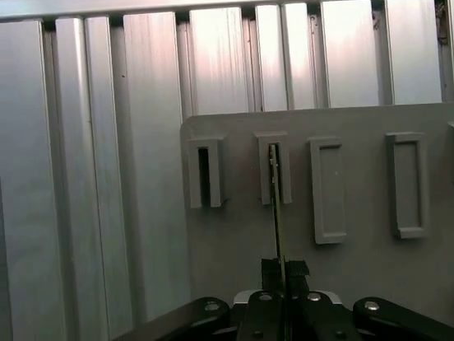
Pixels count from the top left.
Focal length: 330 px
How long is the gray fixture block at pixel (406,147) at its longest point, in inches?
close to 2.3 in

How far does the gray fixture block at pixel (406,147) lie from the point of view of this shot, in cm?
It's roughly 18.1 cm from the lens.

